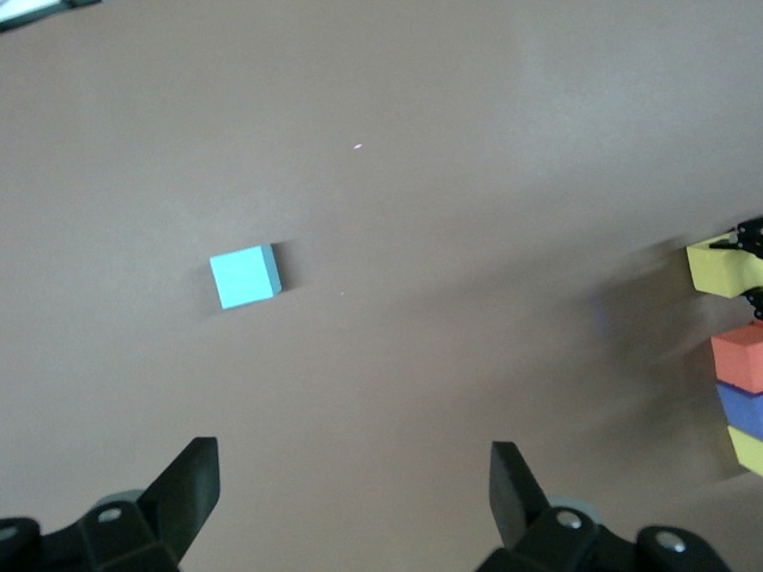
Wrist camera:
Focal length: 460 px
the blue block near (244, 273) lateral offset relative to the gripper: 14.6 centimeters to the left
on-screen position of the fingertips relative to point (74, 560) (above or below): Above
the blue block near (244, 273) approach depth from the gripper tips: 35.5 centimeters
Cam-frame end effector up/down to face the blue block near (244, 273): Up
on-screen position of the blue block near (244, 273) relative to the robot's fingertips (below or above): Above
